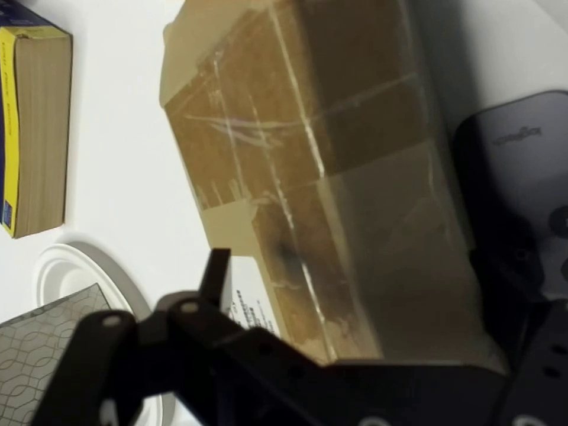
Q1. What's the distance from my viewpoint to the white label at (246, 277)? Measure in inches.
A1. 7.9 in.

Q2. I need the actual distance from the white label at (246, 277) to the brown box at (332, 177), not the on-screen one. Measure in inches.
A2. 3.4 in.

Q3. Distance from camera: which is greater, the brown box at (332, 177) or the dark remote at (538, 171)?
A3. The dark remote.

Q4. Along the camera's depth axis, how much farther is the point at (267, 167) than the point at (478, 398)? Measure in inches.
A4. 2.8 in.

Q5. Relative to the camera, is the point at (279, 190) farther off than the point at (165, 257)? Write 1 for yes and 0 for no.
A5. 0

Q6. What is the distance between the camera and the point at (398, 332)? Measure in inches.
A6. 5.5 in.

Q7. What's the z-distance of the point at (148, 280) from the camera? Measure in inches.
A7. 14.5 in.

